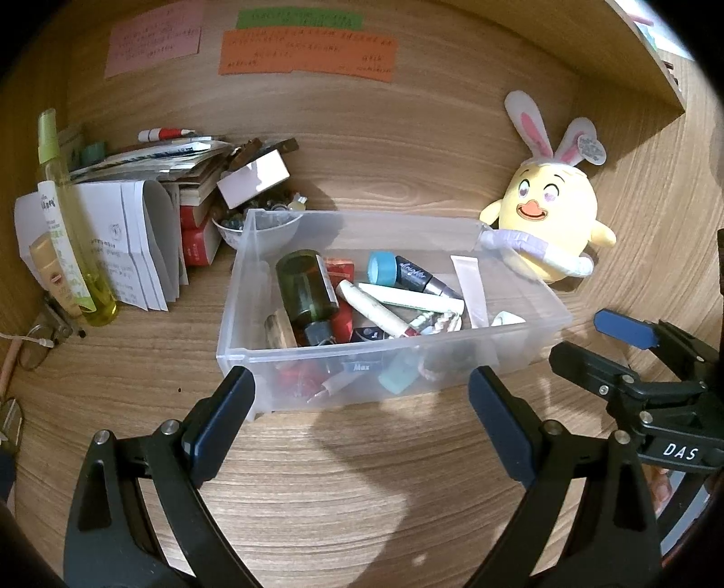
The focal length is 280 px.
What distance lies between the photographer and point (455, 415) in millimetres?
192

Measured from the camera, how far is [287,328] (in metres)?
0.192

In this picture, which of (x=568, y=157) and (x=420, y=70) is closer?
(x=420, y=70)

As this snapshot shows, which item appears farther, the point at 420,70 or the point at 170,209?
the point at 420,70

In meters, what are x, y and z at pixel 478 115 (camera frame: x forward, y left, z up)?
(0.306, -0.163, 0.249)

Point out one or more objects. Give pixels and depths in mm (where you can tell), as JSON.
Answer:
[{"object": "dark green glass bottle", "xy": [308, 290]}, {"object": "clear plastic bin", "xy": [389, 362]}, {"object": "wood-grain desk", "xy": [362, 475], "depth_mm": 151}]

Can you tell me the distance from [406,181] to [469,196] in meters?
0.112

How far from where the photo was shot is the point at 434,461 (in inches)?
6.37

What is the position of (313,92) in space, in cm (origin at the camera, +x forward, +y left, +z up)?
(26.2, 5.7, 23.7)

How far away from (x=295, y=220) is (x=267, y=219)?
0.027 m

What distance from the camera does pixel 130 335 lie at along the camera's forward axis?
194mm

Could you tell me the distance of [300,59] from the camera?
230 millimetres

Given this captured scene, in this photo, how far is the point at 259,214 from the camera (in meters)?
0.235

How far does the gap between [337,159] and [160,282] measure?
252 millimetres

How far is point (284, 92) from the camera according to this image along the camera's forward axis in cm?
25.5

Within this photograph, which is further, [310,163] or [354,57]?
[310,163]

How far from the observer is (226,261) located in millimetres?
298

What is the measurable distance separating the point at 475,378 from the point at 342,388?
8.9 cm
